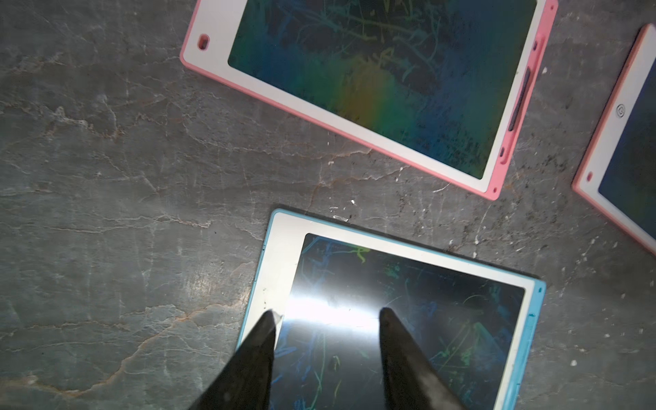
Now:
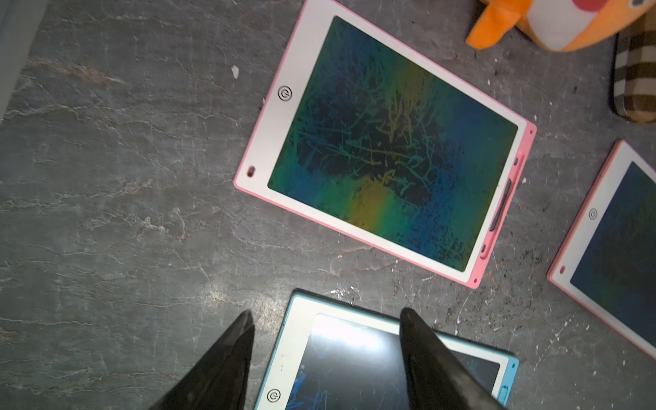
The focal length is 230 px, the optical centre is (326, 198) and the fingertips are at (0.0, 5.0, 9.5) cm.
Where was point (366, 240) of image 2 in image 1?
[363, 139]
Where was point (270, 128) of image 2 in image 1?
out of view
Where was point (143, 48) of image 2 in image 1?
out of view
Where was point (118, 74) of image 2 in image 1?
out of view
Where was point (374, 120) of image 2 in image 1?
out of view
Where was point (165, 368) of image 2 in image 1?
[106, 315]
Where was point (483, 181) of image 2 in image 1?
[499, 67]
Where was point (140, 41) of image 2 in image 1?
out of view
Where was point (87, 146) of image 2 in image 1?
out of view
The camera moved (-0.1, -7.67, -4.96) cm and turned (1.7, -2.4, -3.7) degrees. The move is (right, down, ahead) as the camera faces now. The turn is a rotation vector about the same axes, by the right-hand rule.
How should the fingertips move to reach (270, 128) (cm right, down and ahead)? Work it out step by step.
In image 1: out of view, so can't triangulate
Depth ≈ 21.5 cm
Right of the camera ≈ -5.3 cm
Down from the camera ≈ -6.1 cm
Offset = (right, down, depth) - fingertips = (-5.3, -6.1, 21.5) - (0.0, 5.0, 9.5) = (-5.3, -11.1, 12.0) cm
Would closing now pinch that exact spot? no
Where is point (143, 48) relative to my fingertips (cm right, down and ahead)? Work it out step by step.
In image 1: out of view, so can't triangulate
Depth ≈ 19.9 cm
Right of the camera ≈ -15.9 cm
Down from the camera ≈ -12.2 cm
Offset = (right, down, depth) - fingertips = (-15.9, -12.2, 19.9) - (0.0, 5.0, 9.5) = (-15.9, -17.2, 10.4) cm
Would closing now pinch that exact spot? no
